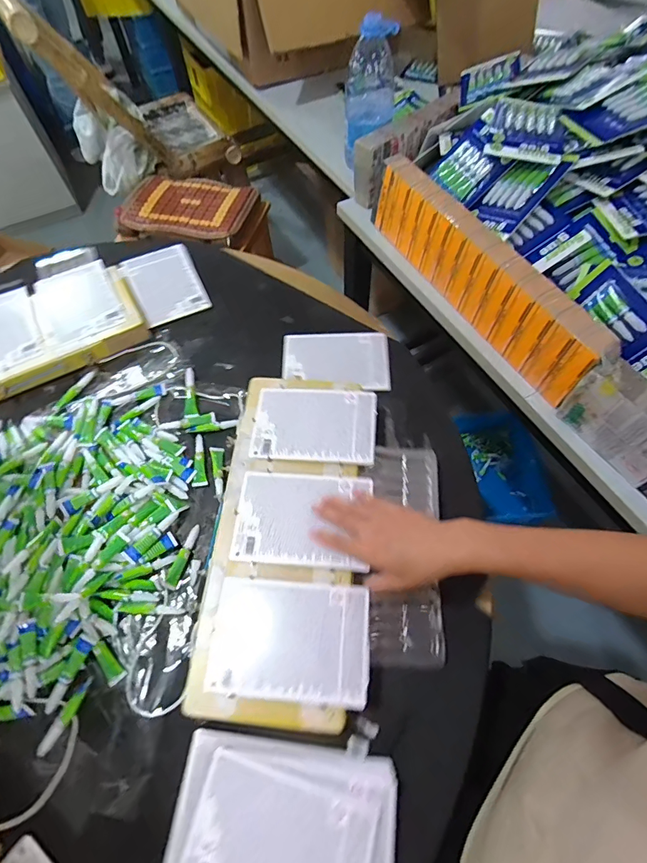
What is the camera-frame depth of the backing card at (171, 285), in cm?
77.9
